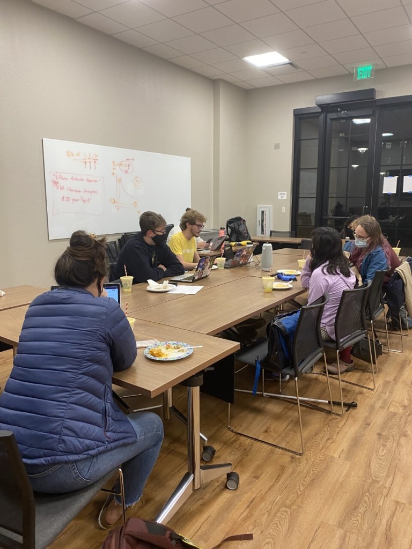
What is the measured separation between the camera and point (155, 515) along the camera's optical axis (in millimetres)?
1788

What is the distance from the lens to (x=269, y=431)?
8.01 ft

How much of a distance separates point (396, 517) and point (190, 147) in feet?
18.8

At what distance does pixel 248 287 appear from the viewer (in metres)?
3.12

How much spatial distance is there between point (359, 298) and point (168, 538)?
197 cm

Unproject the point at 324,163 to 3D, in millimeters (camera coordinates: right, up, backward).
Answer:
(2046, 1908, -6984)

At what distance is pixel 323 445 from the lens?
2299mm

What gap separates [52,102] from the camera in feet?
14.4

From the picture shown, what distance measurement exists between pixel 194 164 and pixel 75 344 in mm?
5628

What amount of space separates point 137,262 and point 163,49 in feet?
11.5

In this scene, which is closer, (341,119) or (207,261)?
(207,261)

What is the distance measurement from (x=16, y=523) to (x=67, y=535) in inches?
26.2

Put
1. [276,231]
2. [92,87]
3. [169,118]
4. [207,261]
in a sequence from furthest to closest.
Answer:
[276,231] > [169,118] > [92,87] > [207,261]

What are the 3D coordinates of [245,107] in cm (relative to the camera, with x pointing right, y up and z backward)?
(74, 311, -756)

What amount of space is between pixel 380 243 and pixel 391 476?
2137mm

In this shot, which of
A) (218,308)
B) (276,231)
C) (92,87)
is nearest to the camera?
(218,308)

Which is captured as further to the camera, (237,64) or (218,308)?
(237,64)

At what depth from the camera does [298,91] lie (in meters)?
7.00

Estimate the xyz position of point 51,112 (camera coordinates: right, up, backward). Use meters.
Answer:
(-1.67, 1.75, -4.39)

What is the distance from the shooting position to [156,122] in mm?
5730

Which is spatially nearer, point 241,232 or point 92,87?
point 92,87

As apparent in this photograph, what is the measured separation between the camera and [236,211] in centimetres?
768

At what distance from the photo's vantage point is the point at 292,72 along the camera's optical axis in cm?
636
